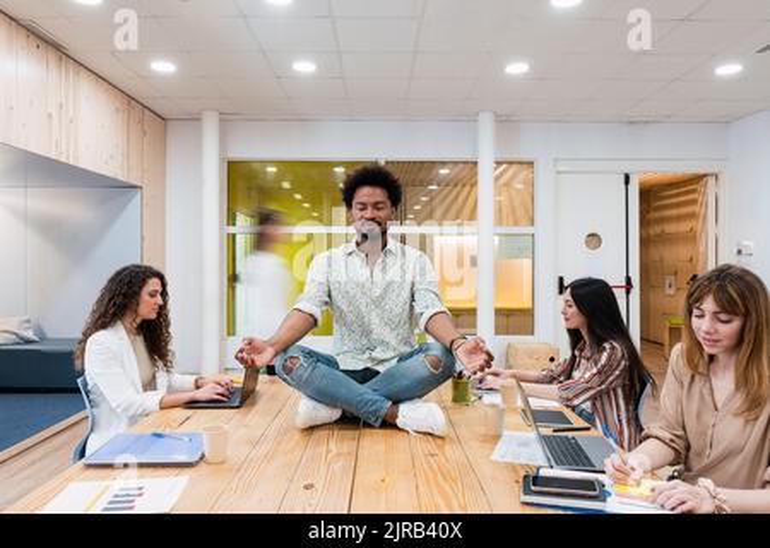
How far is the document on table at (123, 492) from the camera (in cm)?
98.7
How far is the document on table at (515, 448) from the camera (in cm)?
128.4
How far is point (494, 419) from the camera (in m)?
1.407
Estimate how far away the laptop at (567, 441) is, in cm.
125.0
